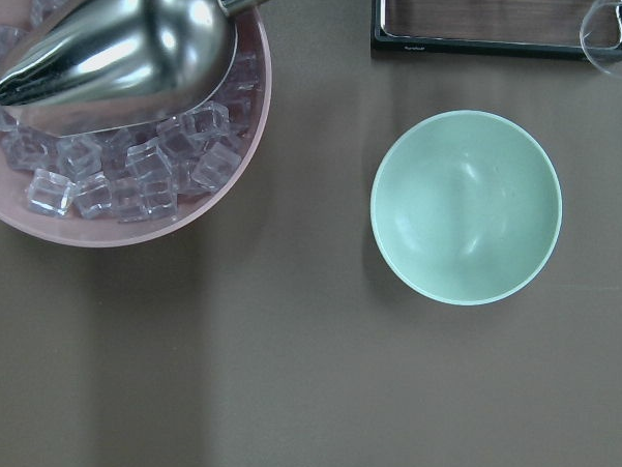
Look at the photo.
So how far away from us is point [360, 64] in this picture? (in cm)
~38.3 cm.
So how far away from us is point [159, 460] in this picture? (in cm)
~37.2 cm.
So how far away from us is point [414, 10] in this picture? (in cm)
~38.1 cm.
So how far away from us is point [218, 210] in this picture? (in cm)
~37.6 cm.
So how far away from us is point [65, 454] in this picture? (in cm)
~36.7 cm.
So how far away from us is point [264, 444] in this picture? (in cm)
~37.8 cm.
